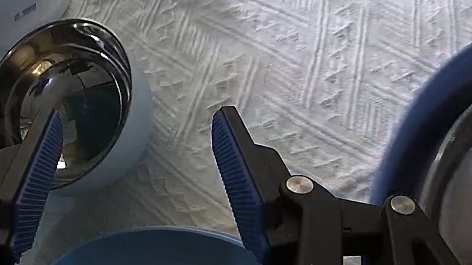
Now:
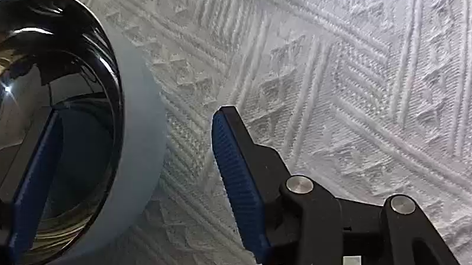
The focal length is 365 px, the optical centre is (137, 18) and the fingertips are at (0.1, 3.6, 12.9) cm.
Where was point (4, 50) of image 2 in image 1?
[53, 53]
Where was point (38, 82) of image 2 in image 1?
[68, 79]
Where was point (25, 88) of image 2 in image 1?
[61, 79]
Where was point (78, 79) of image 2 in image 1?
[98, 75]
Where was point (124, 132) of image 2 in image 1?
[128, 113]
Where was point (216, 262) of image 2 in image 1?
[186, 202]
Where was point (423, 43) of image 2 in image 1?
[326, 58]
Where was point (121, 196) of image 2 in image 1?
[117, 156]
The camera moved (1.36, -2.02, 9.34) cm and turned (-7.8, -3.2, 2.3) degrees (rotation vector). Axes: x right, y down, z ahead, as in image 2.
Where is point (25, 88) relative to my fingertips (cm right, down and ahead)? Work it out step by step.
Same point in image 1: (61, 79)
Lens distortion: small
Corrected for the turn = (61, 79) rotated by (7.8, 3.2, -2.3) degrees = (84, 31)
Parallax in x = 84 - 25 = 59 px
Pixels from centre = 84 - 137 = -53 px
Depth = (focal length · move right - pixels from centre · move ahead) / parallax = (365 · 1.36 - (-53) · 9.34) / 59 = (496.4 - (-495.02)) / 59 = 991.42 / 59 = 16.8 cm
Right of the camera ≈ -5.4 cm
Down from the camera ≈ 3.4 cm
Offset = (right, down, depth) - fingertips = (-5.4, 3.4, 16.8) - (0.1, 3.6, 12.9) = (-5.5, -0.2, 3.9) cm
Between the fingers? no
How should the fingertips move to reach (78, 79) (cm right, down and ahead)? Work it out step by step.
Same point in image 1: (98, 75)
Lens distortion: small
Corrected for the turn = (98, 75) rotated by (7.8, 3.2, -2.3) degrees = (120, 26)
Parallax in y = 26 - 79 = -53 px
Pixels from centre = 26 - 18 = 8 px
Depth = (focal length · move down - pixels from centre · move ahead) / parallax = (365 · (-2.02) - 8 · 9.34) / (-53) = (-737.3 - 74.72) / (-53) = -812.02 / (-53) = 15.3 cm
Right of the camera = (x - centre x) · depth / focal length = (78 - 137) · 15.3 / 365 = -2.5 cm
Down from the camera = (y - centre y) · depth / focal length = (79 - 18) · 15.3 / 365 = 2.6 cm
Offset = (right, down, depth) - fingertips = (-2.5, 2.6, 15.3) - (0.1, 3.6, 12.9) = (-2.6, -1.0, 2.4) cm
Between the fingers? no
